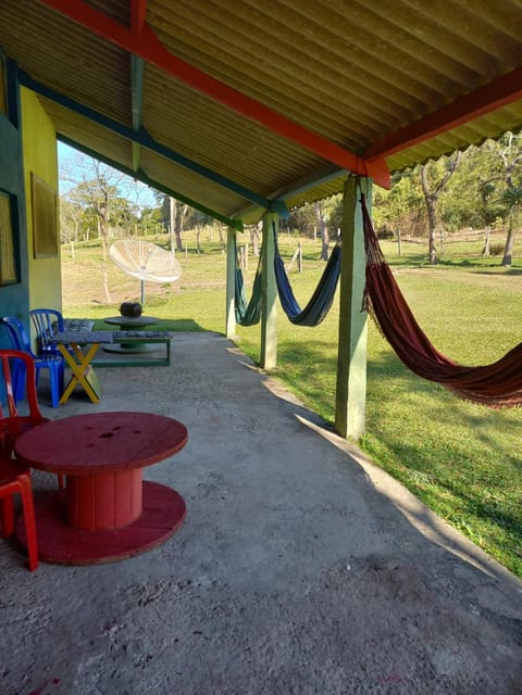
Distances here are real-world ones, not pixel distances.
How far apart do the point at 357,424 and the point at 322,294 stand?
44.9 inches

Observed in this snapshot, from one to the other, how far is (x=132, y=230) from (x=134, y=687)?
4148 cm

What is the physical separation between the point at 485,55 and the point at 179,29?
5.34 feet

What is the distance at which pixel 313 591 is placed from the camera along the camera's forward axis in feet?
7.01

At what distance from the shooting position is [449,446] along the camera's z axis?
13.4 ft

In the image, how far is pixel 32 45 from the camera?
4391 millimetres

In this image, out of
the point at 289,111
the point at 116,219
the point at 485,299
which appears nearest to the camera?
the point at 289,111

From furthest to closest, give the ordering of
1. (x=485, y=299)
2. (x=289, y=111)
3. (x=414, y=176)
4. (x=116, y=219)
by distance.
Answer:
(x=116, y=219), (x=414, y=176), (x=485, y=299), (x=289, y=111)

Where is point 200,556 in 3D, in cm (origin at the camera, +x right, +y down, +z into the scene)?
(-27, 93, 236)

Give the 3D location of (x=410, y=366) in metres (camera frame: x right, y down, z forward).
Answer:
(0.85, 0.11, 3.03)

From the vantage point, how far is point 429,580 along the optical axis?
223cm

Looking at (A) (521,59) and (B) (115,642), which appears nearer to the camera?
(B) (115,642)

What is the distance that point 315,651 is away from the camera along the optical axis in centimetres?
180

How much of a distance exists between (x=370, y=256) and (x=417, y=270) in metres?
16.0

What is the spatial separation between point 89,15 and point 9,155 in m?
2.28

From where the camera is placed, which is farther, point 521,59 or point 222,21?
point 222,21

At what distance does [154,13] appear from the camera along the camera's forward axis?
2820 millimetres

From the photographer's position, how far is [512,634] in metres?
1.90

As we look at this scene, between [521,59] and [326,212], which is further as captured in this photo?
[326,212]

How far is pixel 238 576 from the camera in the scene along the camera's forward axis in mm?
2219

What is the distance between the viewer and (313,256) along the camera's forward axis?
26984mm

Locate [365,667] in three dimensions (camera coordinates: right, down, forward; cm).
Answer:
(34, 104, 173)

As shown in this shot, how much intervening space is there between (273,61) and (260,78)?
0.24 metres
